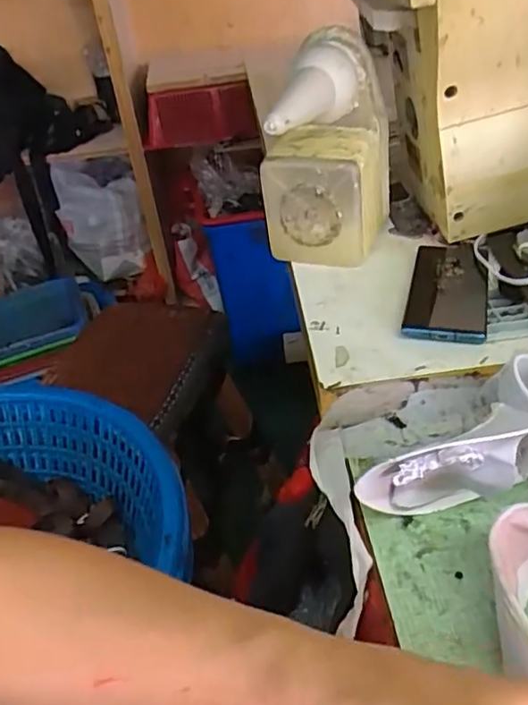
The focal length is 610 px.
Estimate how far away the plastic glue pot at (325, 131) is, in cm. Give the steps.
Edges: (328, 27), (326, 266)
True size ≈ 23.7 cm
Size in pixels = √((328 − 326)² + (266 − 27)²) = 239 px
Depth = focal length × true size / size in pixels = 610 × 23.7 / 239 = 60.5 cm
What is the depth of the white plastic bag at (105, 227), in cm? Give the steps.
Edges: (83, 161), (111, 281)
True size ≈ 34.7 cm
Size in pixels = √((111 − 83)² + (281 − 161)²) = 123 px
Depth = focal length × true size / size in pixels = 610 × 34.7 / 123 = 172.1 cm
